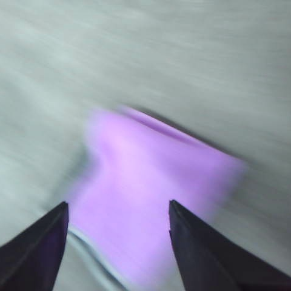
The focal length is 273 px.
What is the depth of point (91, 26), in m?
0.324
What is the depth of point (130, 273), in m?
0.197
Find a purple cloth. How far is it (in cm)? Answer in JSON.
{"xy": [154, 182], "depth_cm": 20.3}
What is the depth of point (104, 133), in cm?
24.0
